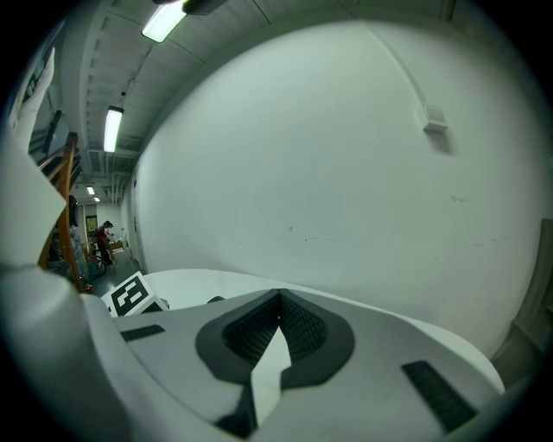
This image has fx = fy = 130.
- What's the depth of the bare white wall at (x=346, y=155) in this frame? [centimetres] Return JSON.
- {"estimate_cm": 35.2}
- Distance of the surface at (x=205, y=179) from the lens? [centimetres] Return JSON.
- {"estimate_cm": 63.4}
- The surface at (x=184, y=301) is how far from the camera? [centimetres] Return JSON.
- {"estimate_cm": 34.7}
